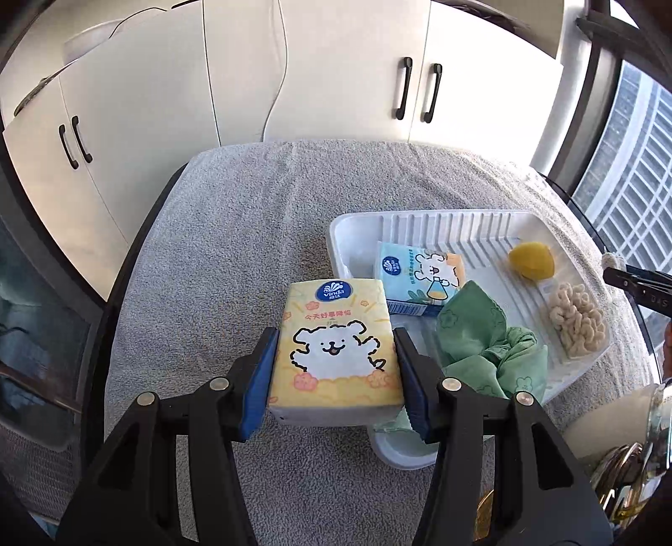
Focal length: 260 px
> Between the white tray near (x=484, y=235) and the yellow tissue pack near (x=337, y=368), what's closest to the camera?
The yellow tissue pack.
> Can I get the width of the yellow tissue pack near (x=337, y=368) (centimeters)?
4.9 centimeters.
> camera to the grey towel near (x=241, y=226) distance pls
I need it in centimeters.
24.7 centimeters.
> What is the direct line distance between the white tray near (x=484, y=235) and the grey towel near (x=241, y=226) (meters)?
0.258 meters.
